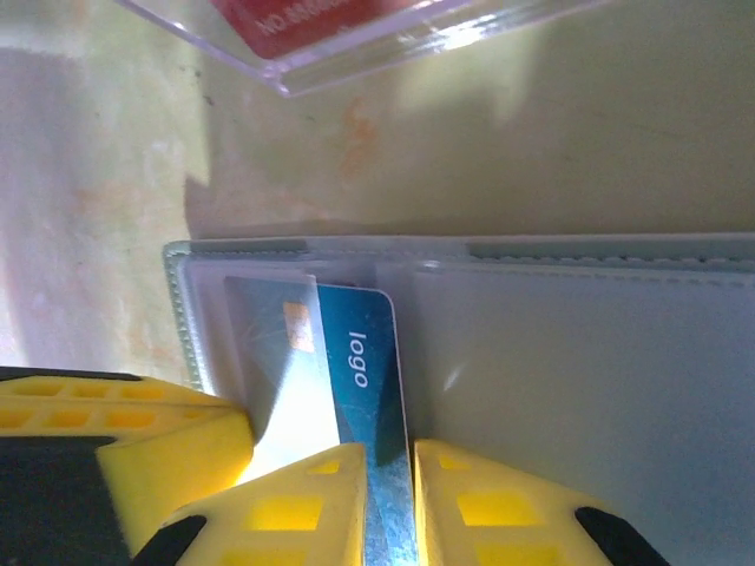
Input: Which side edge of the image, left or right, would the card holder at (566, 355) reach if pushed sideways along the longest route out?
Output: Left
Input: After a pan to centre the card holder at (566, 355) that goes twice as far as needed, on which side of centre does the card holder at (566, 355) end up, left or right?
Output: Left
